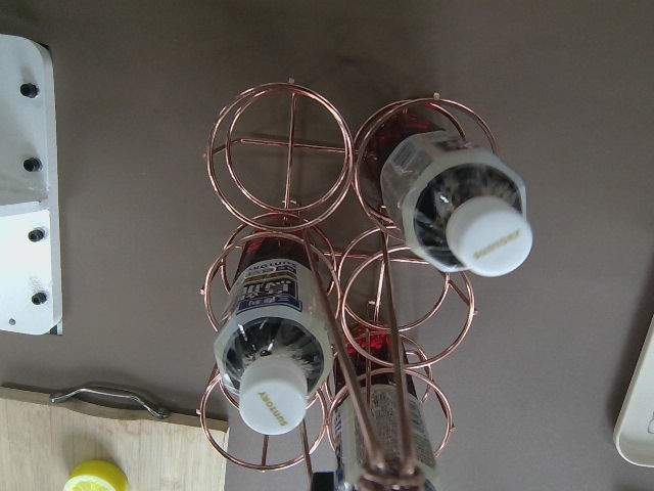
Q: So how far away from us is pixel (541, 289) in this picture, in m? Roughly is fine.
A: roughly 0.42 m
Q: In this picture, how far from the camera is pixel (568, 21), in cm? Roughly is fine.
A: roughly 36 cm
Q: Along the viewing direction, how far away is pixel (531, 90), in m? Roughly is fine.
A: roughly 0.37 m
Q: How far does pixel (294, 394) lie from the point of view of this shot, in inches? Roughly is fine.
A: roughly 9 in
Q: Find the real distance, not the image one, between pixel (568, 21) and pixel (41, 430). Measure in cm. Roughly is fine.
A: roughly 60 cm
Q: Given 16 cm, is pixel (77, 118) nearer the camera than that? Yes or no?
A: no
